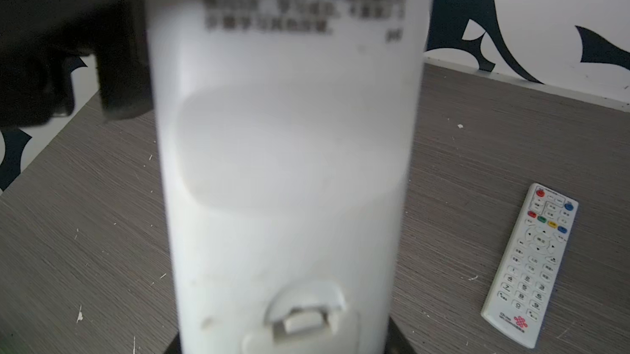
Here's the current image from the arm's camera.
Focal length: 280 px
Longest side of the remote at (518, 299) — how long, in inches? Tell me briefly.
The overall length of the remote at (518, 299) works out to 7.2 inches.
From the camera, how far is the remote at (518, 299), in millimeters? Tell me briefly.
The range from the camera to the remote at (518, 299) is 312 millimeters.
